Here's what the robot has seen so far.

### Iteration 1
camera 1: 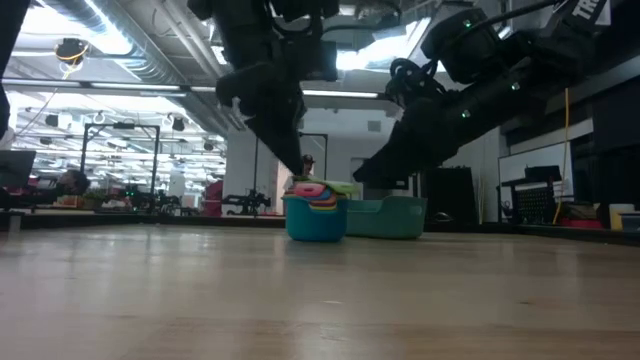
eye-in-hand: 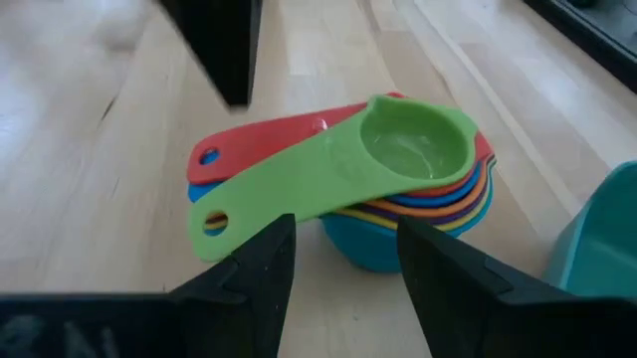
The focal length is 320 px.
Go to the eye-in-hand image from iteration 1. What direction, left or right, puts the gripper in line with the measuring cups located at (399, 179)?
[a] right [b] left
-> [a] right
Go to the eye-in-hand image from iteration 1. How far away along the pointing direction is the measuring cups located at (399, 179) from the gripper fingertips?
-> 1 in

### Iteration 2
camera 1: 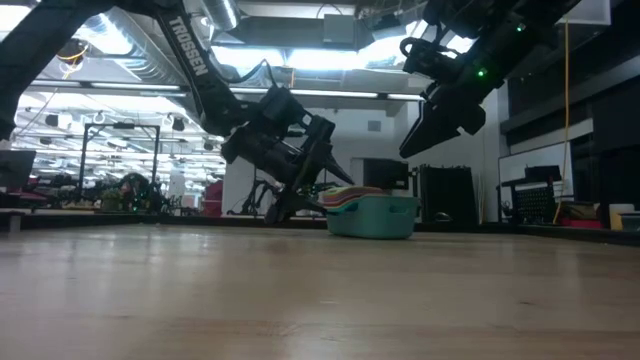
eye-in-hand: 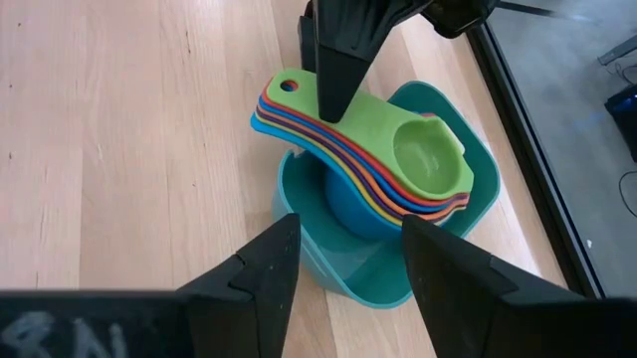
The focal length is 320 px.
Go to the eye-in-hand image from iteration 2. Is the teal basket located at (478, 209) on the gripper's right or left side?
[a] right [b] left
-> [a] right
